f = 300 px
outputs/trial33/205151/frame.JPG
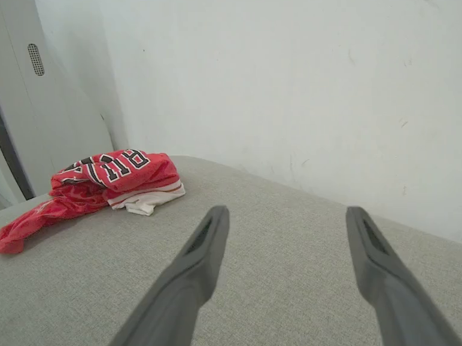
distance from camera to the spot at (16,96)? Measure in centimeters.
From where the picture was taken, the spot at (16,96) is about 92.5 cm away.

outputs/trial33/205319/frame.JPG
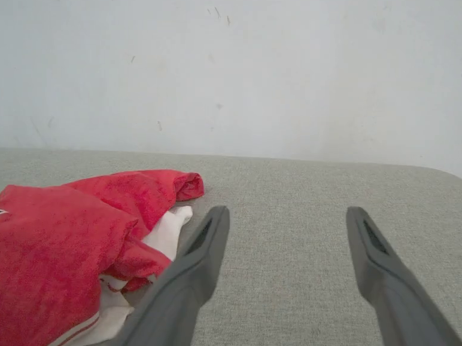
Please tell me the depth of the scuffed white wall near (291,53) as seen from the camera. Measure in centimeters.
The scuffed white wall near (291,53) sits 53.2 cm from the camera.

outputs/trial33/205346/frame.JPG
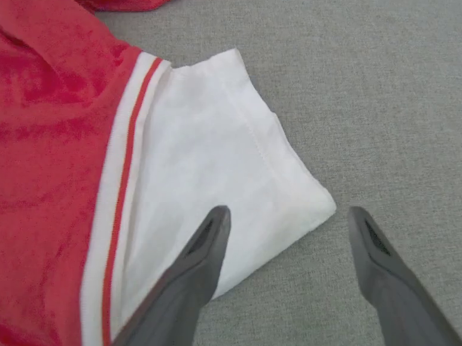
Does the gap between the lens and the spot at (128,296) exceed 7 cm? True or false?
True.

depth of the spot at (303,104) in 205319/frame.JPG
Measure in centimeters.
Seen from the camera, the spot at (303,104) in 205319/frame.JPG lies at a depth of 57.5 cm.

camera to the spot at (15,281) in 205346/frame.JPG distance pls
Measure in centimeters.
Along the camera's viewing axis, the spot at (15,281) in 205346/frame.JPG is 14.5 cm out.

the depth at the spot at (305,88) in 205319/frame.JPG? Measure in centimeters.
The range from the camera to the spot at (305,88) in 205319/frame.JPG is 55.8 cm.

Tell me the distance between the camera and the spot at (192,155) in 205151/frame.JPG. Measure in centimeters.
Looking through the camera, the spot at (192,155) in 205151/frame.JPG is about 96.6 cm away.

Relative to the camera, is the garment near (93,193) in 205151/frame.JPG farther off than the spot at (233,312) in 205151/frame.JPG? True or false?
True.

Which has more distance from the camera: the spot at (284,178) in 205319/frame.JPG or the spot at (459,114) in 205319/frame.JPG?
From the camera's viewpoint, the farther of the spot at (459,114) in 205319/frame.JPG and the spot at (284,178) in 205319/frame.JPG is the spot at (459,114) in 205319/frame.JPG.

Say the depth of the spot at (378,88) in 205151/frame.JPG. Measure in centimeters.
The depth of the spot at (378,88) in 205151/frame.JPG is 49.8 cm.

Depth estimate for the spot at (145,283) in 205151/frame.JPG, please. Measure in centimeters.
The distance from the camera to the spot at (145,283) in 205151/frame.JPG is 32.1 cm.

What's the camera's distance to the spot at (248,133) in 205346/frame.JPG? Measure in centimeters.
As far as I can tell, the spot at (248,133) in 205346/frame.JPG is 17.2 cm from the camera.

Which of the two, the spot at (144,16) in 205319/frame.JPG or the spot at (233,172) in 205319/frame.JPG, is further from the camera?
Looking at the spot at (144,16) in 205319/frame.JPG and the spot at (233,172) in 205319/frame.JPG, the one further back is the spot at (144,16) in 205319/frame.JPG.

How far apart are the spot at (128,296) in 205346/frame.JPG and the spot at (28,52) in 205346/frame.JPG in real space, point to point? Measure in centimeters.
The distance of the spot at (128,296) in 205346/frame.JPG from the spot at (28,52) in 205346/frame.JPG is about 14.8 cm.

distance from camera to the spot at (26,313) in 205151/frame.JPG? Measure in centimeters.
The spot at (26,313) in 205151/frame.JPG is at a depth of 31.6 cm.

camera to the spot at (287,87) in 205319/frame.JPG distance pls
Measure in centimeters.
In camera coordinates, the spot at (287,87) in 205319/frame.JPG has a depth of 56.3 cm.

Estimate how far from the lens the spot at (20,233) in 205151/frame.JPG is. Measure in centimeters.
The spot at (20,233) in 205151/frame.JPG appears at a camera distance of 40.3 cm.

